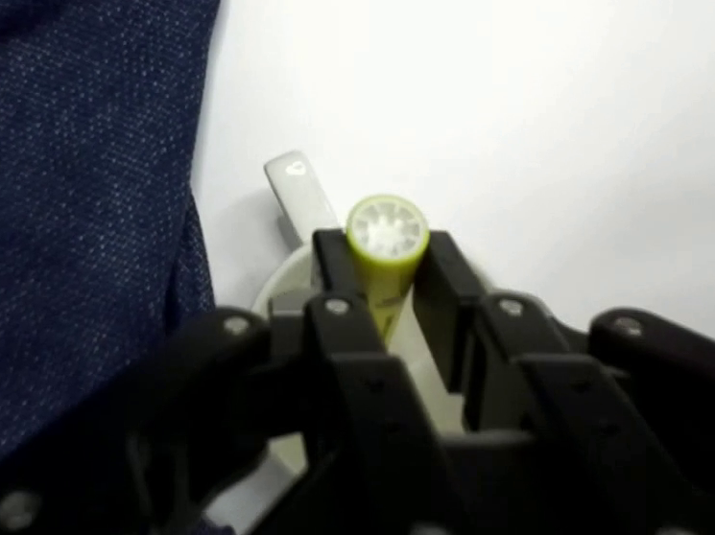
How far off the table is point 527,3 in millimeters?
roughly 0 mm
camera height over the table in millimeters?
roughly 316 mm
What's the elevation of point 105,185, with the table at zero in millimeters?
roughly 38 mm
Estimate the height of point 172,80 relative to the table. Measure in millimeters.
roughly 29 mm
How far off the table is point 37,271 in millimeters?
roughly 34 mm
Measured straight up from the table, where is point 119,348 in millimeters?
roughly 35 mm
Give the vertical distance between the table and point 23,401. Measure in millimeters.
roughly 35 mm
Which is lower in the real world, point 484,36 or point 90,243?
point 484,36
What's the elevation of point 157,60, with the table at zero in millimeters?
roughly 28 mm
